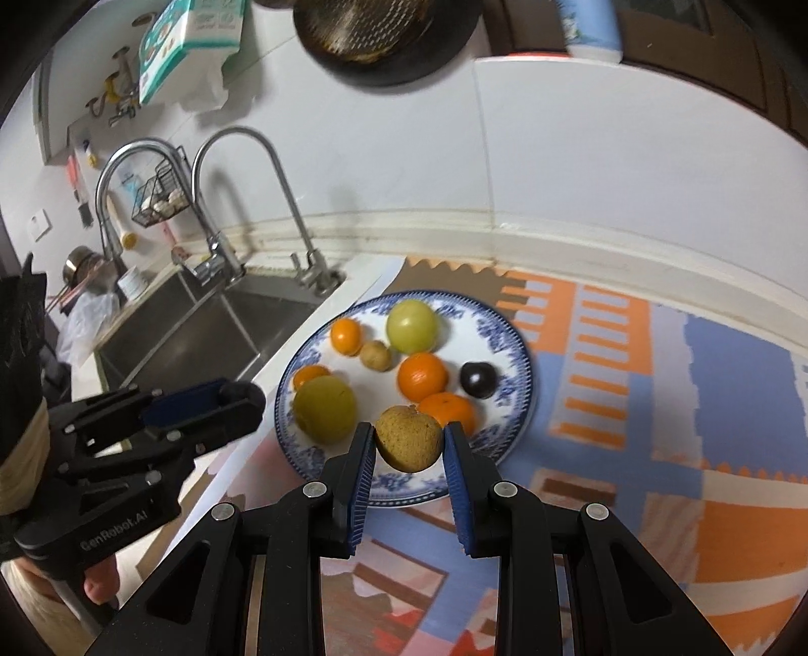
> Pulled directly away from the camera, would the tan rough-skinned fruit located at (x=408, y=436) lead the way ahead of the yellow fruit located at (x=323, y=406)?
no
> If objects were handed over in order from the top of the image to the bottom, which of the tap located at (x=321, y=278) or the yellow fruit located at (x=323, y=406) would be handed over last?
the yellow fruit
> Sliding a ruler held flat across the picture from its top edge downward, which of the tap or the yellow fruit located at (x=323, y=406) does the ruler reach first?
the tap
